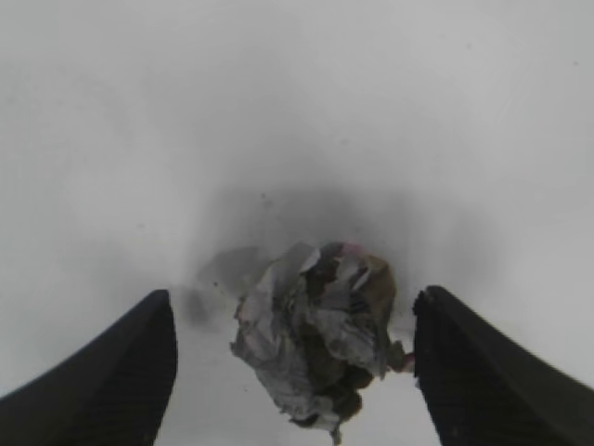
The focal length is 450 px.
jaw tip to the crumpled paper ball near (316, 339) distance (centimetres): 1.2
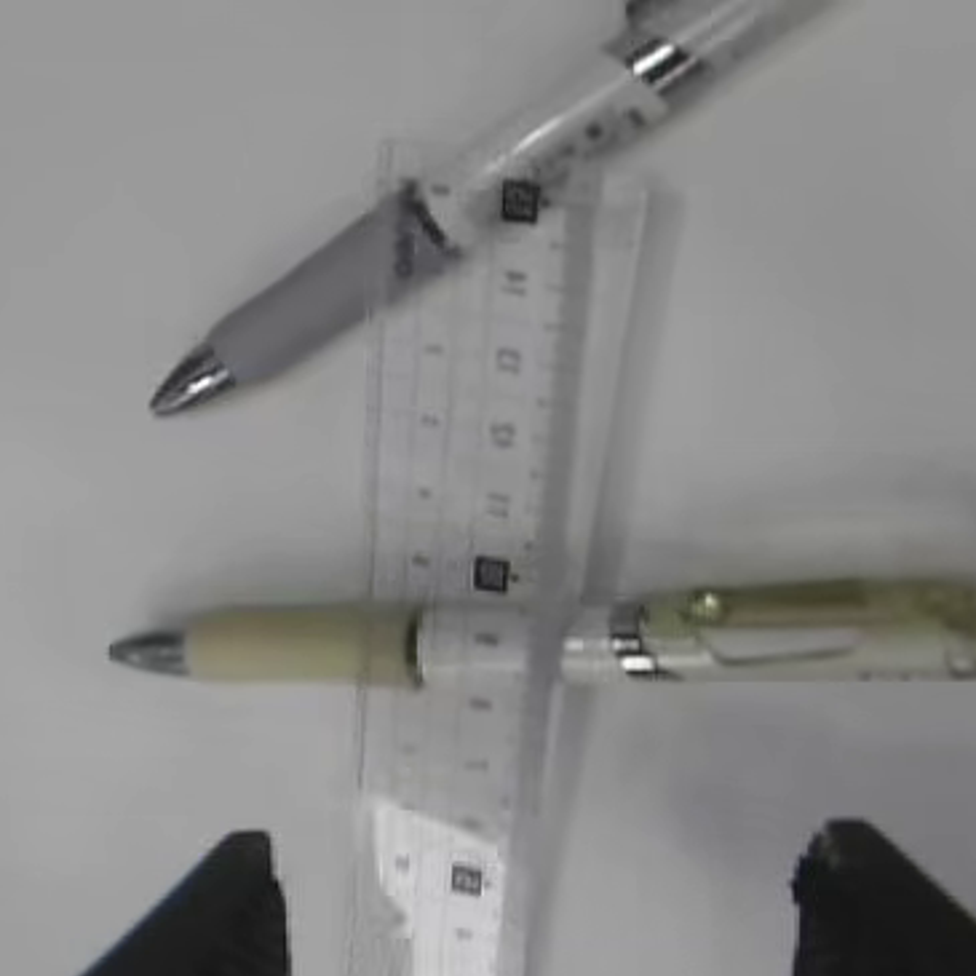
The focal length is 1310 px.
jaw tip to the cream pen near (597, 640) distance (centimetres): 7.8
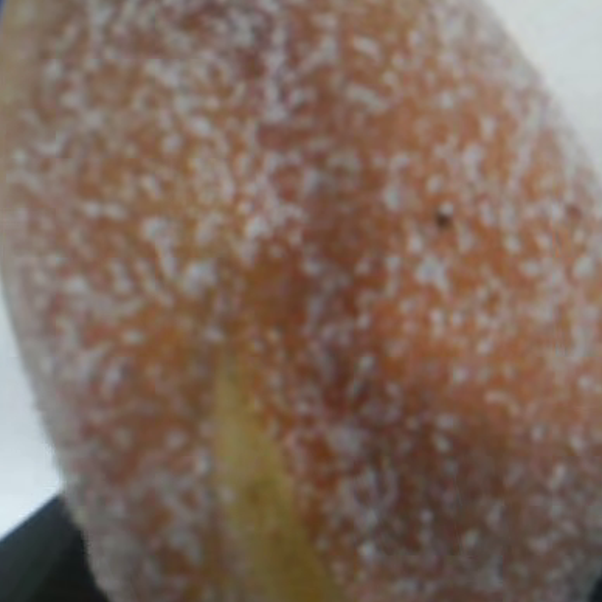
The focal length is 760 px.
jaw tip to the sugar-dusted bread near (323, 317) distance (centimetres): 5.7
